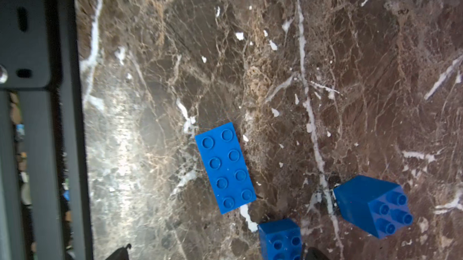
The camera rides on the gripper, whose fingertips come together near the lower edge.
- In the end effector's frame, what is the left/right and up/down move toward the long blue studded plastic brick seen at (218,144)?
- Right 2 mm / up 24 mm
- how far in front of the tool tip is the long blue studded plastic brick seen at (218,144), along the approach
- Around 70 mm
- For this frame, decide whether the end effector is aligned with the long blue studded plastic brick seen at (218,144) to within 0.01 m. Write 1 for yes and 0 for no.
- 0
